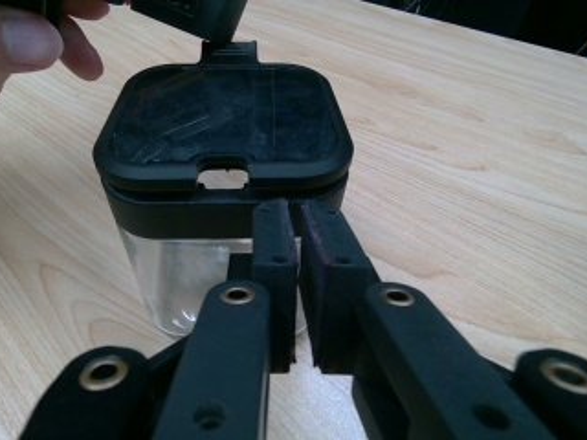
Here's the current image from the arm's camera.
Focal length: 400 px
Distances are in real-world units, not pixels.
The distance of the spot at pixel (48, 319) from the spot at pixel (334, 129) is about 145mm.
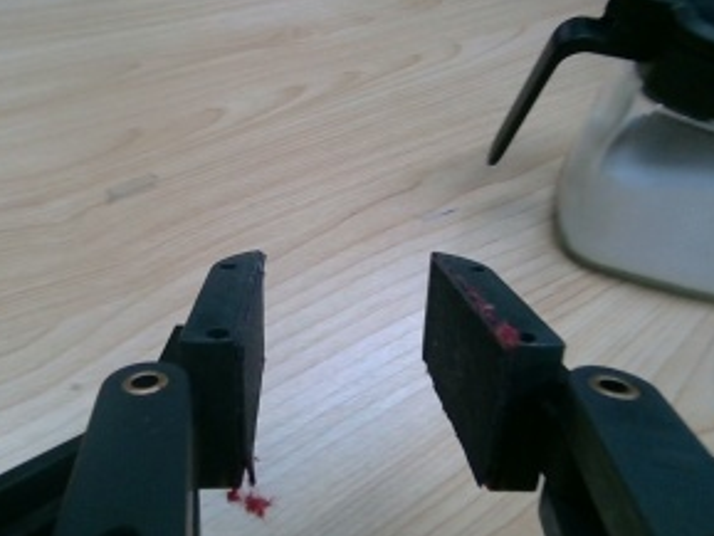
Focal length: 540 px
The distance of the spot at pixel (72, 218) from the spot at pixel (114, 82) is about 106mm.
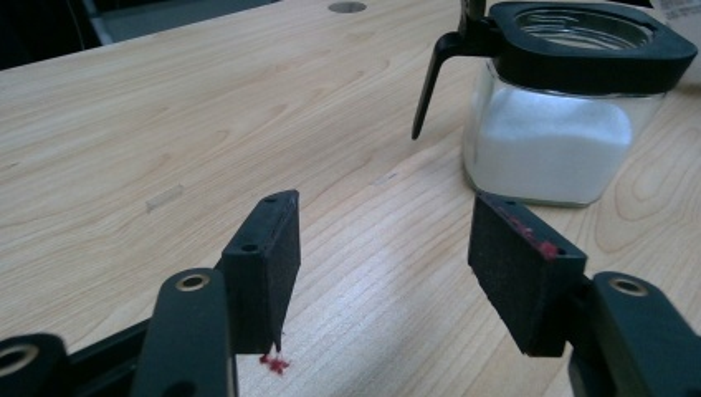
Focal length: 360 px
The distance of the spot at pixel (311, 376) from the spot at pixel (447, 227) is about 96mm.
